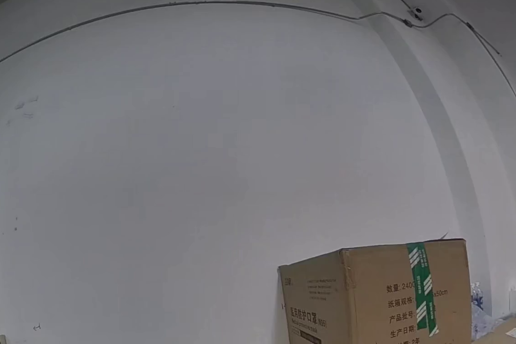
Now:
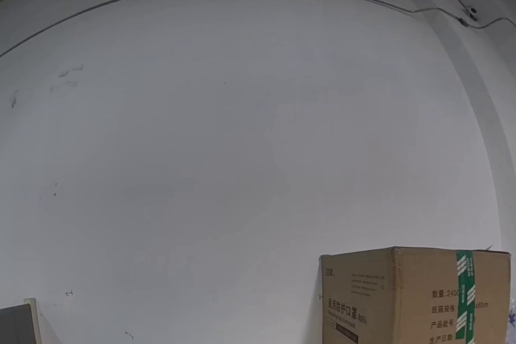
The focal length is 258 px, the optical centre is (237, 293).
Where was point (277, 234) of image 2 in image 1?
[233, 250]
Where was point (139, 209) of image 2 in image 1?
[98, 238]
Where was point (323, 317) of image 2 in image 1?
[288, 326]
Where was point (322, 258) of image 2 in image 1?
[280, 269]
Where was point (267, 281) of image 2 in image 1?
[229, 298]
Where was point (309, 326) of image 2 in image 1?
[275, 336]
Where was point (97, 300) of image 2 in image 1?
[65, 332]
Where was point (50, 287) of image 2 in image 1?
[18, 323]
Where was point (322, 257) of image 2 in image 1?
[280, 268]
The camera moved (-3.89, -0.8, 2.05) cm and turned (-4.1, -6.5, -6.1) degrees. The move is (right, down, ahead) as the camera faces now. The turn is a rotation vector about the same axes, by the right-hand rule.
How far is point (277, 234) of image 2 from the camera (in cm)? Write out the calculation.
Same point in image 1: (233, 250)
Lens distortion: small
Without the rotation = (233, 250) rotated by (4.1, 6.5, 6.1) degrees = (268, 232)
Disparity in x = 268 - 277 = -9 px, too small to triangulate
Estimated depth ~ 114.5 cm
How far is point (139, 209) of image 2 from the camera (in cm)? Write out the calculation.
Same point in image 1: (98, 238)
Lens distortion: too large to triangulate
Estimated depth ~ 113.1 cm
